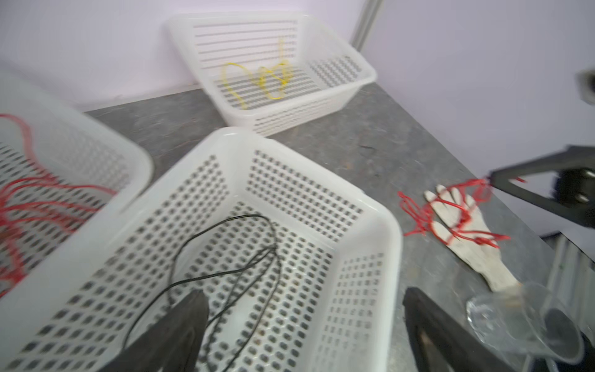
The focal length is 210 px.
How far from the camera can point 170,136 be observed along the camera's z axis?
368 millimetres

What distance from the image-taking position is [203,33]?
0.409 metres

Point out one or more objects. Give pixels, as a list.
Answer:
- yellow cable (267, 73)

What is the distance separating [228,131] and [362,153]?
305mm

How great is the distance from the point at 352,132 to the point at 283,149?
27.3 cm

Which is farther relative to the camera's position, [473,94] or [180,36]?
[473,94]

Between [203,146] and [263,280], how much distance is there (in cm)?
18.0

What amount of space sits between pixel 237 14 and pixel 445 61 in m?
0.524

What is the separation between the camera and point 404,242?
37.7 cm

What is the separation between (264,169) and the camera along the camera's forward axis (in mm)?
295

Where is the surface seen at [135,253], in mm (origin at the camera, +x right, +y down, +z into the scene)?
(-162, 64, 203)

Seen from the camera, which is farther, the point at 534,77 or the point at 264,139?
the point at 534,77

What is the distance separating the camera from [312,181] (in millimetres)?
285

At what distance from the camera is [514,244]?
444 mm

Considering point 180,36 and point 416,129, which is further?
point 416,129

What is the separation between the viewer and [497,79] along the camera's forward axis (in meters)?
0.483

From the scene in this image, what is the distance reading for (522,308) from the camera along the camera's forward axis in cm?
26.6

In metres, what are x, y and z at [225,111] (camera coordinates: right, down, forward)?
(-0.106, -0.092, 0.289)
